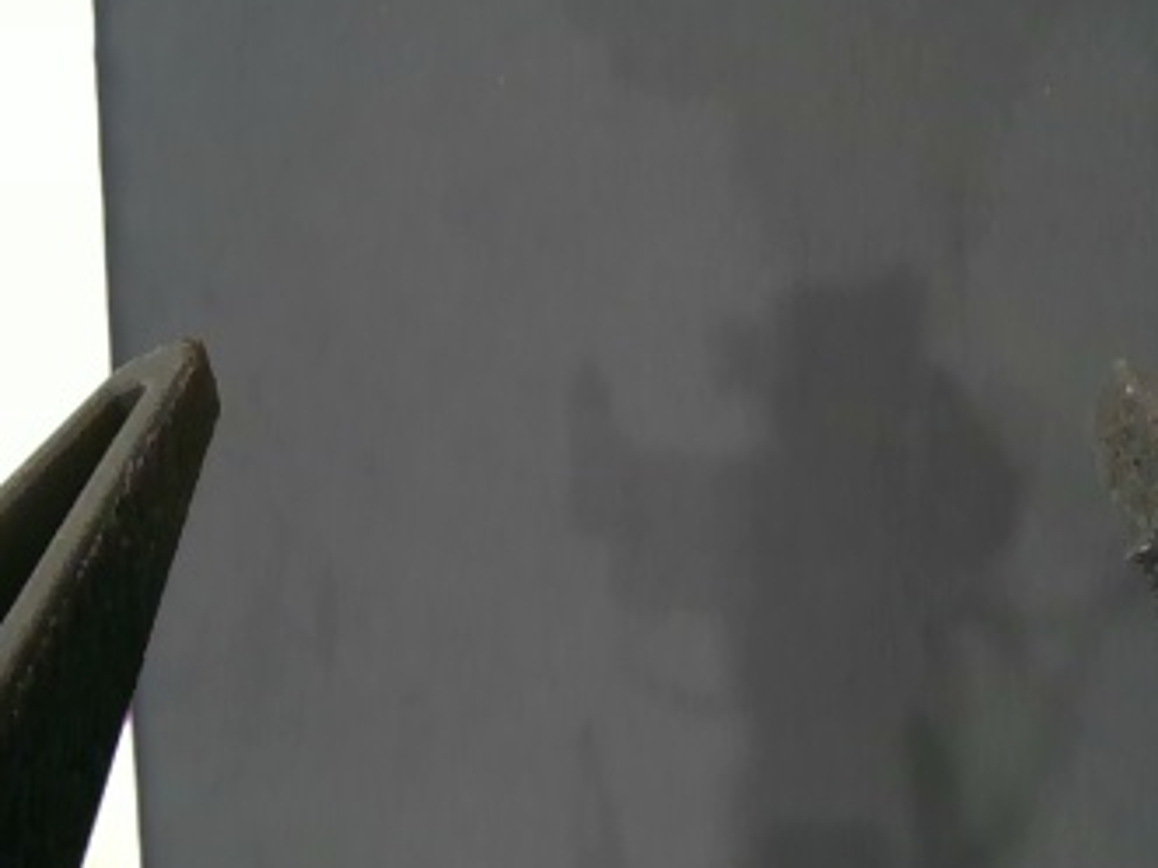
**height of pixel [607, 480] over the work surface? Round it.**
0.00 metres

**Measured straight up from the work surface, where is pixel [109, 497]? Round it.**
0.27 metres

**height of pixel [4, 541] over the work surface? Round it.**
0.28 metres

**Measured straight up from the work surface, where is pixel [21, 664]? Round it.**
0.29 metres

